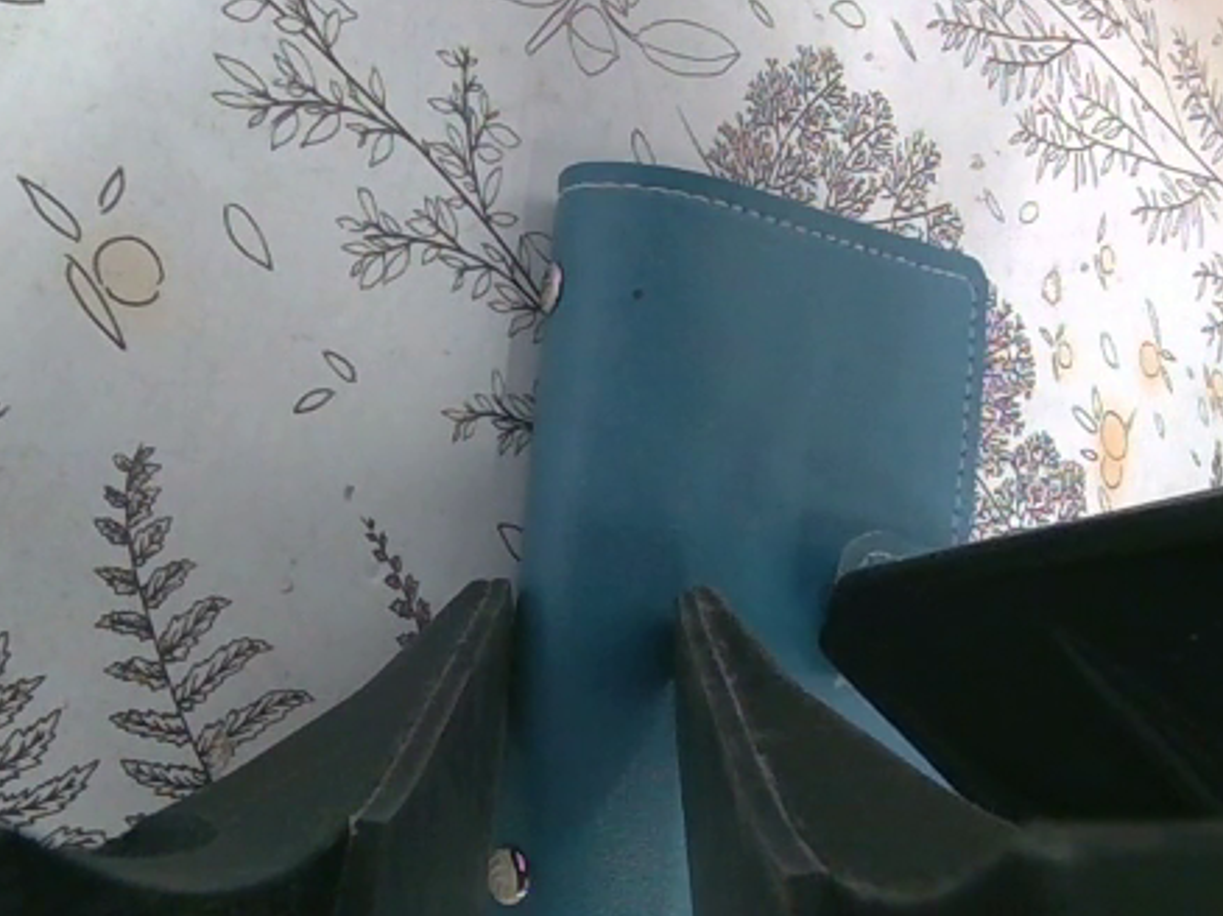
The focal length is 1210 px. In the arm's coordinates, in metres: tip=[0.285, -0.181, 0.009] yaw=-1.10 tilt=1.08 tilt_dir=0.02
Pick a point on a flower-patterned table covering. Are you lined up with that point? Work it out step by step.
Flower-patterned table covering: pixel (15, 110)
Going straight down, the gripper lands at: (591, 610)
Offset right in the image: about -0.064 m
Offset up in the image: about 0.052 m
Image right, in the arm's axes = (cos(yaw), sin(yaw)) = (cos(-1.10), sin(-1.10)) = (0.454, -0.891)
Image up, in the arm's axes = (-sin(yaw), cos(yaw)) = (0.891, 0.454)
Move = offset right * image right + offset up * image up = -0.064 * (0.454, -0.891) + 0.052 * (0.891, 0.454) = (0.017, 0.081) m
New position = tip + move = (0.285, -0.181) + (0.017, 0.081) = (0.302, -0.100) m
Distance to move = sqrt(0.017^2 + 0.081^2) = 0.083 m
Lined up (within 0.02 m)? 0.083 >= 0.02, so no
